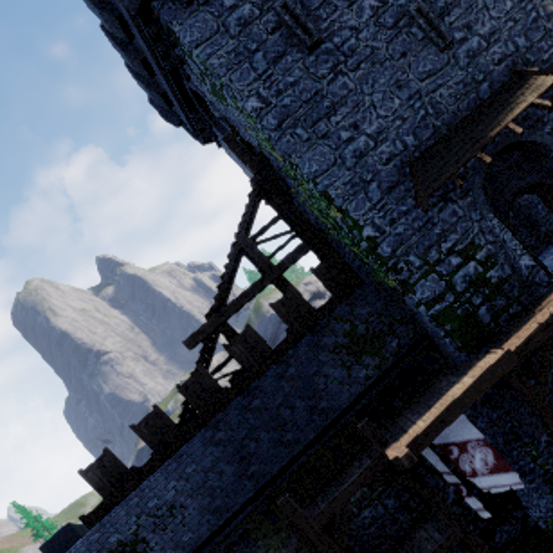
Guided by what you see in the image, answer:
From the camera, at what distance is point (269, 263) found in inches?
831

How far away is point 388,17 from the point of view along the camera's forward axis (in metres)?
18.5

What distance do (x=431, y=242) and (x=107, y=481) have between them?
1279cm

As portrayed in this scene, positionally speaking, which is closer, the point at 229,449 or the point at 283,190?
the point at 229,449

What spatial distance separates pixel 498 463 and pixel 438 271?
20.2 feet

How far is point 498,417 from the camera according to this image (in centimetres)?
1553

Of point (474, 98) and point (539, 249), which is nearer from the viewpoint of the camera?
point (474, 98)

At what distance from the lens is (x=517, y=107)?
17180 millimetres

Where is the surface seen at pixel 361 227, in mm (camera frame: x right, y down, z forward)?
(2630, -1360, 17614)

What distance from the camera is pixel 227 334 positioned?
20.6 metres

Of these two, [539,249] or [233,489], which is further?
[539,249]

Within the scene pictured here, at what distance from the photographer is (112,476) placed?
62.8 feet

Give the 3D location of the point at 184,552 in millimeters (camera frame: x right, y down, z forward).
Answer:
(-2819, 8603, 17631)

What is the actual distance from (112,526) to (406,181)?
542 inches

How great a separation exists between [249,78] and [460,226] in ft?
24.6

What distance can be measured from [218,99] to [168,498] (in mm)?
12763

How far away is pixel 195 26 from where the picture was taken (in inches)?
742

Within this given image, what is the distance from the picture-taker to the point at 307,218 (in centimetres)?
2146

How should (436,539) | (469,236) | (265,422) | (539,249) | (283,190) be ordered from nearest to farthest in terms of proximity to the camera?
(436,539), (469,236), (265,422), (283,190), (539,249)

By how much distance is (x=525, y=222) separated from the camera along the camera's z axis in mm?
25107

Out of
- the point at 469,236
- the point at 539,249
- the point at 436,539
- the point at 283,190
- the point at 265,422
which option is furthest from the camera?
the point at 539,249

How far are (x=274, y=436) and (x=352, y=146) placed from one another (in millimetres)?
9270

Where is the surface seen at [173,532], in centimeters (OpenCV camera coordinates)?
(-313, 799, 1777)
